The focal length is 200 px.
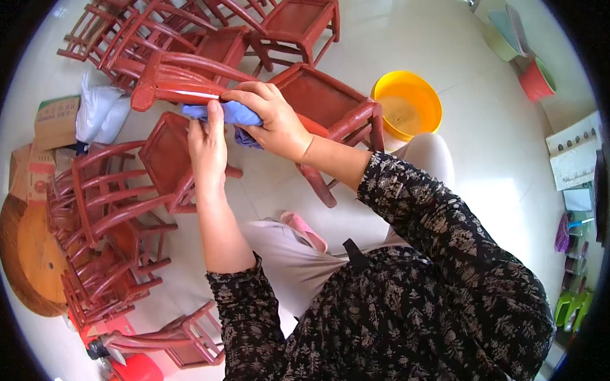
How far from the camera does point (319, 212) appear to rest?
0.88 m

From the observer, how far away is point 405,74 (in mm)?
561

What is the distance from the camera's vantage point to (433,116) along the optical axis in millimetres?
638

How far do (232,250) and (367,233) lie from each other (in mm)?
665

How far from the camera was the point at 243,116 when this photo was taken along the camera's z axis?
0.24 m

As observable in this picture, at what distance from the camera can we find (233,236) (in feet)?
0.93

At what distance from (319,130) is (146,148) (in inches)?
31.44

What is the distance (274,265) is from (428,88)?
73.8 cm

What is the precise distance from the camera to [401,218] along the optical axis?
0.896 feet

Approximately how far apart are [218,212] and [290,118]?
16.5 centimetres

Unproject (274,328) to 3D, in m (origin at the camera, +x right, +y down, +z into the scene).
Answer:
(-0.046, 0.217, 0.263)

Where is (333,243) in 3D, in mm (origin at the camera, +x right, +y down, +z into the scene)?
(124, 231, 865)

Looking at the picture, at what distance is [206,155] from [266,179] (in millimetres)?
681

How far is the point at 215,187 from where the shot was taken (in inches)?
10.05

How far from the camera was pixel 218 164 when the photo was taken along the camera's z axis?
0.25m

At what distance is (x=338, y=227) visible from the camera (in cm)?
85.9

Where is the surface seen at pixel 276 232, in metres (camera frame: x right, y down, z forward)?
(-0.071, 0.104, 0.492)
